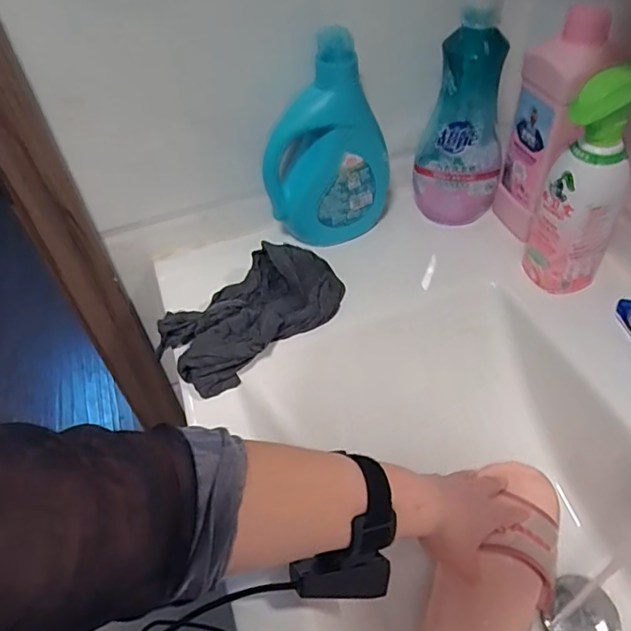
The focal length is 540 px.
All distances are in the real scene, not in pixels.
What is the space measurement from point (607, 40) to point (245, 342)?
1.527 ft

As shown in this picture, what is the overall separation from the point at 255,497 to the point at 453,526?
17.9 cm

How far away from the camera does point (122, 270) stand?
0.680 m

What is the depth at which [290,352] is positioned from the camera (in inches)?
22.69

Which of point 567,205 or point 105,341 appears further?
point 105,341

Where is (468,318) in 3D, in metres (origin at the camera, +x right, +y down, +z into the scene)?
(0.179, 0.004, 0.632)

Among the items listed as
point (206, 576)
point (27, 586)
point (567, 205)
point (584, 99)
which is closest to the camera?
point (27, 586)

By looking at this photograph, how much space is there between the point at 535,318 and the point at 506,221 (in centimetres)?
13.0

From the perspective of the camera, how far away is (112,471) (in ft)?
0.830

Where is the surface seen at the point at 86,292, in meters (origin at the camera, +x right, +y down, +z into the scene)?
(-0.290, -0.029, 0.683)

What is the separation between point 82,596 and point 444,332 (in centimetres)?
48.1

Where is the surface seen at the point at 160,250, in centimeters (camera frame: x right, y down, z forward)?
(-19.4, -8.1, 67.7)

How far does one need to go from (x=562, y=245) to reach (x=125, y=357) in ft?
1.895

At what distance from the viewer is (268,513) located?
318 millimetres

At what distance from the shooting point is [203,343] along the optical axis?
534 mm

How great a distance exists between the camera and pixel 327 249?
674mm

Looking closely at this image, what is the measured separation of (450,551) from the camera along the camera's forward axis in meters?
0.426

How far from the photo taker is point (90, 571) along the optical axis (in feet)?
0.763

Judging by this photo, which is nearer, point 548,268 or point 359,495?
point 359,495

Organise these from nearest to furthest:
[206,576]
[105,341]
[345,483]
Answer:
[206,576]
[345,483]
[105,341]

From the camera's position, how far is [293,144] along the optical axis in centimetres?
58.6

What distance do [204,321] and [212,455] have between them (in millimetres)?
283

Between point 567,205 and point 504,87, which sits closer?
point 567,205
